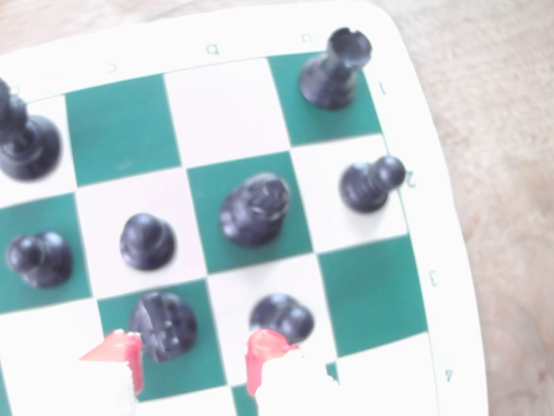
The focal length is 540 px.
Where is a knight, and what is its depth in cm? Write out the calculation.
Position in the image: (163, 324)
Endpoints: (147, 293), (180, 356)
Size in pixels = √((180 − 147)² + (356 − 293)²) = 71 px
Real size ≈ 2.0 cm
Depth = focal length × real size / size in pixels = 540 × 2.0 / 71 = 15.2 cm
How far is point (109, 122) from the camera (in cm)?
18.4
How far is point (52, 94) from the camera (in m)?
0.18
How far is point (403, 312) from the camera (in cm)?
17.7
